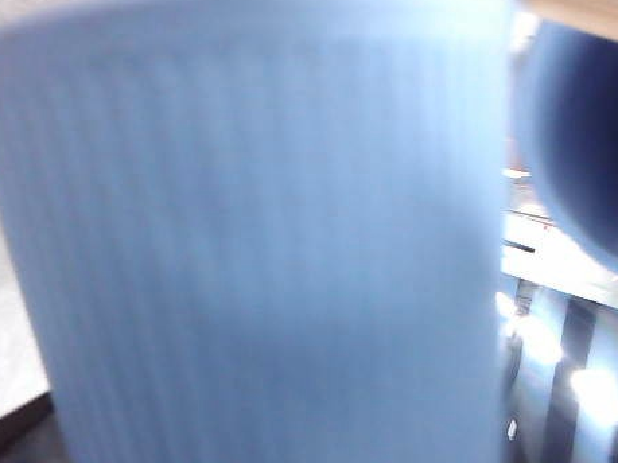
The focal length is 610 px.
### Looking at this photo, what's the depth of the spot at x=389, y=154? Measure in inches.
2.6

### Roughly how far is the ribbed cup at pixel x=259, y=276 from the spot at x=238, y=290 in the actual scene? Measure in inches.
0.1

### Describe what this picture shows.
A blue, vertically ribbed object that looks like a cup fills most of the view, with a dark blue rounded shape at the upper right and a bright, cluttered background.

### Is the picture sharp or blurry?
The picture is quite blurry, especially up close.

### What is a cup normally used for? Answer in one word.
Drinking

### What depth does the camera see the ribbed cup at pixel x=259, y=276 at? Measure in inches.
2.6

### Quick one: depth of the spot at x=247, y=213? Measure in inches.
2.5

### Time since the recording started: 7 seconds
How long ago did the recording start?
The recording started 7 seconds ago.

